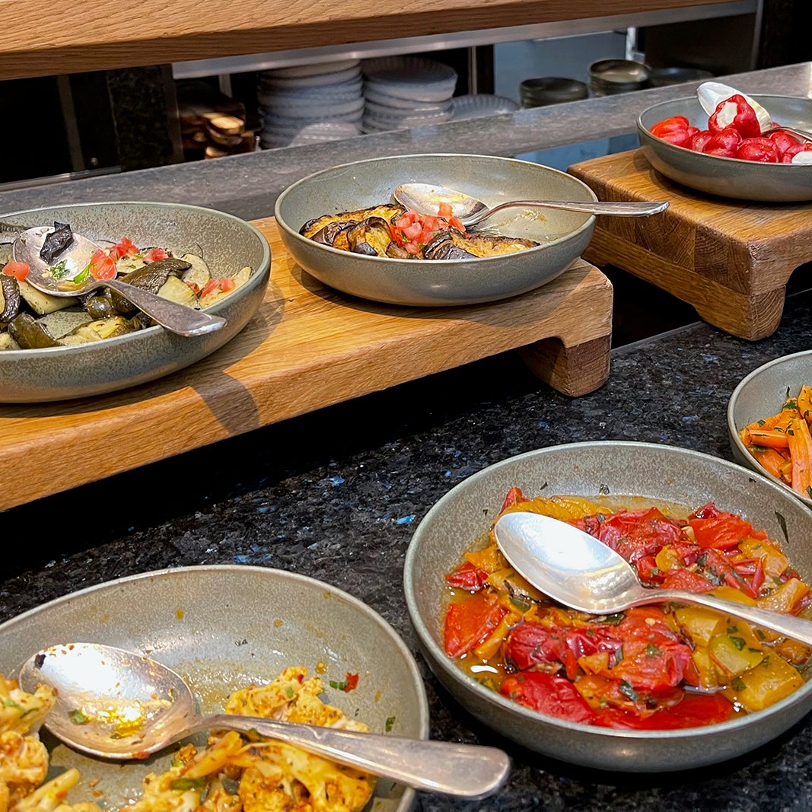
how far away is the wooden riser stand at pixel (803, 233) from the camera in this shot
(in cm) 114.6
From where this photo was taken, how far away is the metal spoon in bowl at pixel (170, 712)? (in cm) 75.3
